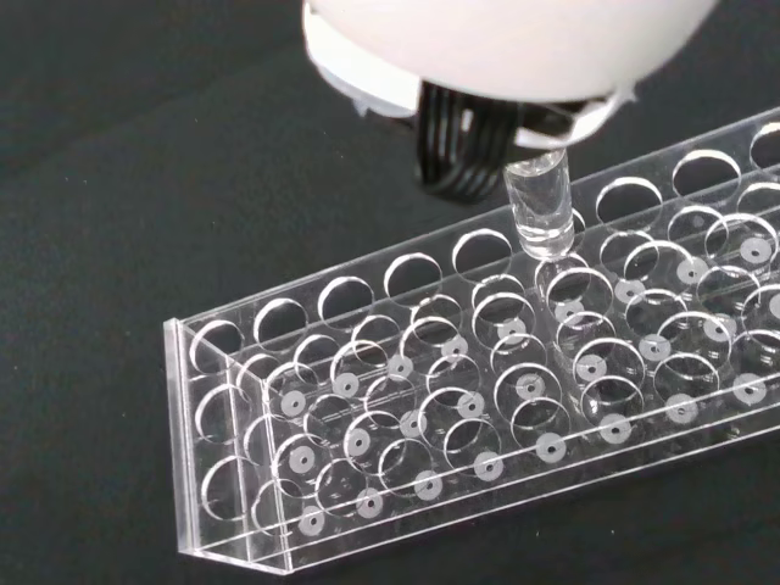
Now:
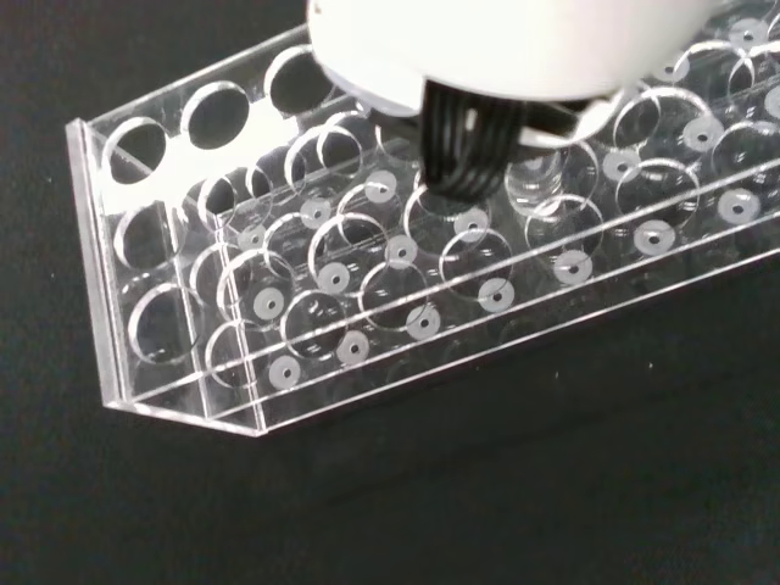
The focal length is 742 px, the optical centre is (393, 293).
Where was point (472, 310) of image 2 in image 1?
[468, 476]
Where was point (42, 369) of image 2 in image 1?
[104, 505]
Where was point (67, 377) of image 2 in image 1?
[126, 512]
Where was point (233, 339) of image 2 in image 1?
[272, 496]
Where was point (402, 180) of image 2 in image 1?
[417, 364]
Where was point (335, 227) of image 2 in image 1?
[362, 403]
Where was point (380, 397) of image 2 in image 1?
[391, 548]
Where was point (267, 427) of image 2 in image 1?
[293, 568]
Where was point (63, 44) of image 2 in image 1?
[144, 227]
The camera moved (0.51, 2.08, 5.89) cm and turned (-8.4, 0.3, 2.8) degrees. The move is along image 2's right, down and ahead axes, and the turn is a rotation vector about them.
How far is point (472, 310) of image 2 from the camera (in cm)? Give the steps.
In image 1: (468, 476)
Lens distortion: small
Without the rotation = (468, 476) rotated by (8.4, -0.3, -2.8) degrees = (468, 360)
Shift in y = 360 - 310 = 50 px
Pixels from centre = 360 - 293 = 67 px
Depth = (focal length * move down - pixels from centre * move ahead) / shift = (742 * 2.08 - 67 * 5.89) / 50 = (1543.36 - 394.63) / 50 = 1148.73 / 50 = 23.0 cm
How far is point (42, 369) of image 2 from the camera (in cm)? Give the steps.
In image 1: (104, 505)
Lens distortion: small
Without the rotation = (104, 505) rotated by (8.4, -0.3, -2.8) degrees = (116, 405)
Shift in x = 116 - 42 = 74 px
Pixels from centre = 116 - 393 = -277 px
Depth = (focal length * move right - pixels from centre * move ahead) / shift = (742 * 0.51 - (-277) * 5.89) / 74 = (378.42 - (-1631.53)) / 74 = 2009.95 / 74 = 27.2 cm
